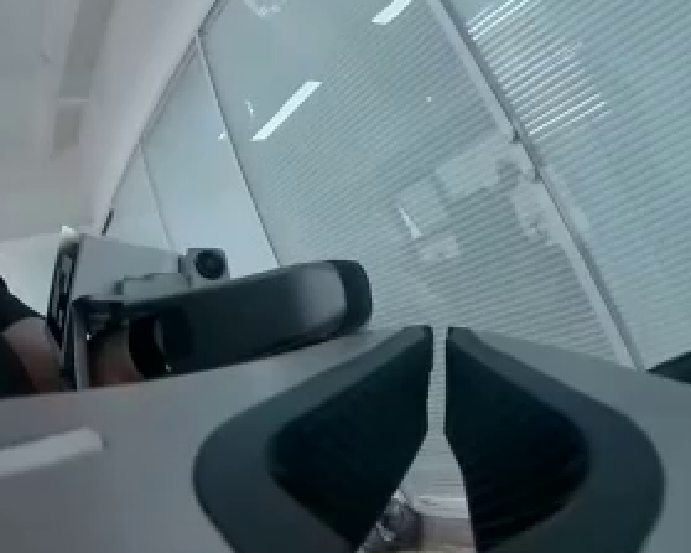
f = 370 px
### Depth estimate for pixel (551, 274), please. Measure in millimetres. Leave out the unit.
843

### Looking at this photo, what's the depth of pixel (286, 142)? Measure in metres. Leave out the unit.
1.295

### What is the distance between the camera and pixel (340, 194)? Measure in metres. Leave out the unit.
1.201

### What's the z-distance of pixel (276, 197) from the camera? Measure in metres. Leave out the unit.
1.426

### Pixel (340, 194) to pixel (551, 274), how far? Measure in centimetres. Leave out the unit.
68.5

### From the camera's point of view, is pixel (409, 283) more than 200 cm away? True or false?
false

